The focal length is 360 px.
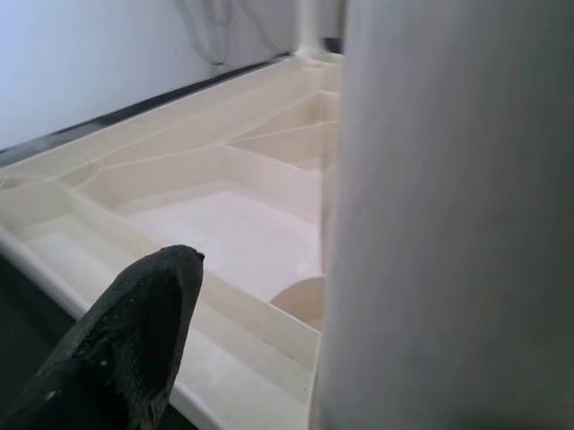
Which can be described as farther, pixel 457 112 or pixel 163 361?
pixel 163 361

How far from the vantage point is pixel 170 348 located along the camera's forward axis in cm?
7.6

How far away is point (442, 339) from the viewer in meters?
0.058

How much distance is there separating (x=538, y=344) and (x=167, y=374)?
0.215 ft

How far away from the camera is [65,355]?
6.1cm

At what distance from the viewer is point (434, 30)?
5.4 centimetres

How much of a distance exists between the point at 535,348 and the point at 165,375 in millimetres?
65

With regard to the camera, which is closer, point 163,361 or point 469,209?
point 469,209

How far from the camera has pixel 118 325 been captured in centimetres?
6.6

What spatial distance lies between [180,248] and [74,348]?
3.8 centimetres

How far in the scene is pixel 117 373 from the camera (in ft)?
0.211

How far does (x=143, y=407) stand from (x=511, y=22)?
8.5 cm

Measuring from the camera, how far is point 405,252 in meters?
0.063

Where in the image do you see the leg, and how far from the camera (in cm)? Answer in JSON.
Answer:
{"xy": [449, 225], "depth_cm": 5.3}

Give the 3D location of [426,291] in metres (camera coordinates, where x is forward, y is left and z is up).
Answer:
(0.058, -0.022, -0.013)

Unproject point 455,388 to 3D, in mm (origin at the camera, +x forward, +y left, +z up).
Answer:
(59, -27, -29)

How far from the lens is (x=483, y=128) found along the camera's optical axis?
0.161 ft
